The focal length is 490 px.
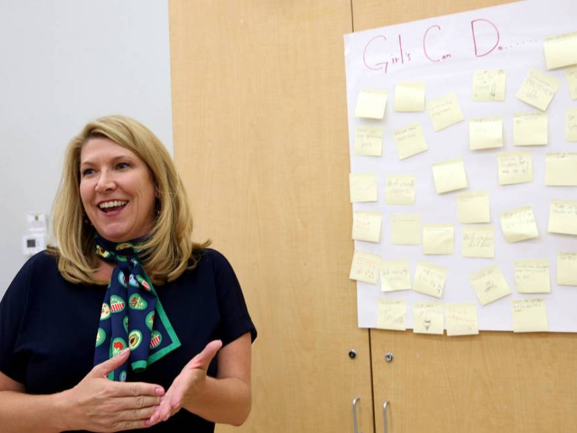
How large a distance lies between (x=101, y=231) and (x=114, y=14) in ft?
4.23

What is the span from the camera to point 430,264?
1.41m

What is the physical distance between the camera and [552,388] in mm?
1288

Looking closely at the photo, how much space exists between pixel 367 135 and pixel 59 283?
36.5 inches

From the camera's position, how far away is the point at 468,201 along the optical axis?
137 centimetres

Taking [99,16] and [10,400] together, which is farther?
[99,16]

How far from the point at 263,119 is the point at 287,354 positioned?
29.9 inches

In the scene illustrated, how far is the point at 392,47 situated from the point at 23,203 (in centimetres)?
183

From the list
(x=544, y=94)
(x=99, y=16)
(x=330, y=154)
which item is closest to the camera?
(x=544, y=94)

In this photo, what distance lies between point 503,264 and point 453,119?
0.42 m

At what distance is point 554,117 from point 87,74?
72.6 inches

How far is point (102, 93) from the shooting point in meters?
2.13

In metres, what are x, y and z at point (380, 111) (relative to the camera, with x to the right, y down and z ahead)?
(0.27, -0.31, 1.45)

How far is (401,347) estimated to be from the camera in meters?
1.43

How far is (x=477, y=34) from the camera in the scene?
136cm

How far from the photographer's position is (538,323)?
1.29 meters

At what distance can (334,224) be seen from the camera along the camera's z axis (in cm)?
152

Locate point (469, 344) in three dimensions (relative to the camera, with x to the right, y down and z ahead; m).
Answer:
(0.50, 0.36, 1.37)

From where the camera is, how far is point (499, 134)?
1.33 m

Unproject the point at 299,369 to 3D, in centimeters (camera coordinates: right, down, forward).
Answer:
(4, 48, 154)

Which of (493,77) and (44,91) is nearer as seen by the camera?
(493,77)

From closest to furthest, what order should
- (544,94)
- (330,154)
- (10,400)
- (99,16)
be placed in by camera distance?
1. (10,400)
2. (544,94)
3. (330,154)
4. (99,16)
